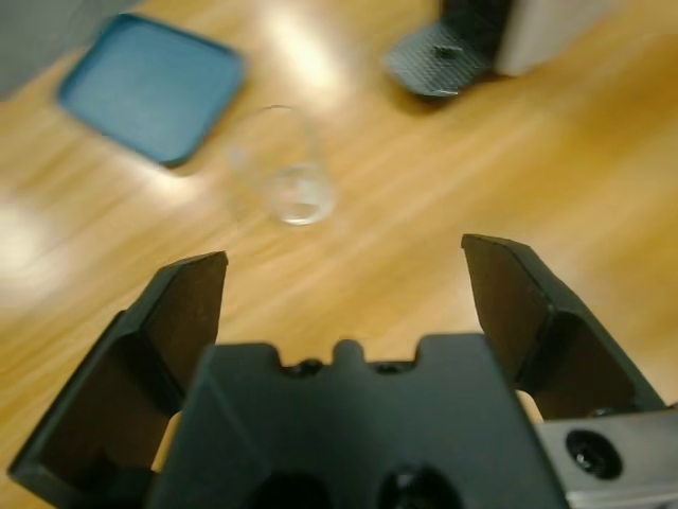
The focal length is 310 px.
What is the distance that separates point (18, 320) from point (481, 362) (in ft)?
1.551

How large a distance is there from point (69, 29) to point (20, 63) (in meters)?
0.325

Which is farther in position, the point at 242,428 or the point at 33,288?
the point at 33,288

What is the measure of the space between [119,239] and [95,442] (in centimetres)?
34.9

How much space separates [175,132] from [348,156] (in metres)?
0.206

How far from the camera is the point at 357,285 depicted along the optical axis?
296 millimetres

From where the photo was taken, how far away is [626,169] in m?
0.290

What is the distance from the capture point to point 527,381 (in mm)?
86

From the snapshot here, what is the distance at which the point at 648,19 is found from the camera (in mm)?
327

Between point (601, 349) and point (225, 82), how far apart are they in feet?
1.431

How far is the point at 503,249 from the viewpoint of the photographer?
96mm

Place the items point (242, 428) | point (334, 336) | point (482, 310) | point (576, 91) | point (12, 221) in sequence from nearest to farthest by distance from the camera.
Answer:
point (242, 428) → point (482, 310) → point (334, 336) → point (576, 91) → point (12, 221)

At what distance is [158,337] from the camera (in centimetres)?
7.8

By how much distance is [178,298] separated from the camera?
0.294 feet

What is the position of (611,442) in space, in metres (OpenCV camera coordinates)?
(0.040, 0.025, 0.047)

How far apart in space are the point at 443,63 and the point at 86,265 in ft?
1.407

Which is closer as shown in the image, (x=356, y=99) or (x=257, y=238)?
(x=257, y=238)

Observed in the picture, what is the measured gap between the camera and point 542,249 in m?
0.282

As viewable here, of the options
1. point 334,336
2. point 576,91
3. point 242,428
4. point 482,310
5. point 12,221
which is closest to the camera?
point 242,428

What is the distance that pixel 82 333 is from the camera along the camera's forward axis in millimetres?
320

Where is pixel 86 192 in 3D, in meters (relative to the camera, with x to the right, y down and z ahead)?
(-0.300, -0.095, 0.361)

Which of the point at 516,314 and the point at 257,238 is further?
the point at 257,238

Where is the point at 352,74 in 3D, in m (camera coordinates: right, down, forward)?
(0.007, -0.226, 0.354)
